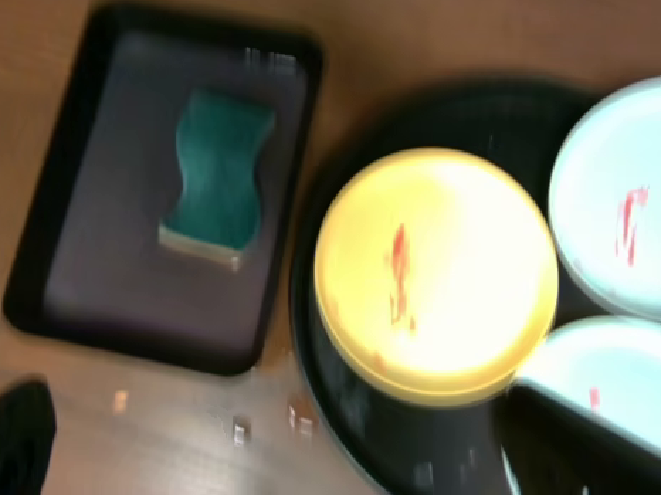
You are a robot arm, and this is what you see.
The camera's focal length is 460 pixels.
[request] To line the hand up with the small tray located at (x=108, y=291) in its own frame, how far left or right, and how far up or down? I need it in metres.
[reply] left: 0.133, then down: 0.124
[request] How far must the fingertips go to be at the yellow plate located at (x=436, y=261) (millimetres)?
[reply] 298
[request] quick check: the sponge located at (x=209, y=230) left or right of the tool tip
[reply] left
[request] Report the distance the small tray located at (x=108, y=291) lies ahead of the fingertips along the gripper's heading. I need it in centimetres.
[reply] 23.7
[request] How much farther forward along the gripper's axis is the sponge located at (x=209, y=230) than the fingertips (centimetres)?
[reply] 23.8
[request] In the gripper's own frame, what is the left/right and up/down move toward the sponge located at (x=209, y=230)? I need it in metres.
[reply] left: 0.050, then down: 0.071
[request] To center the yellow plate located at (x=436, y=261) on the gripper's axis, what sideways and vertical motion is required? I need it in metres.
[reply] right: 0.126, then down: 0.103
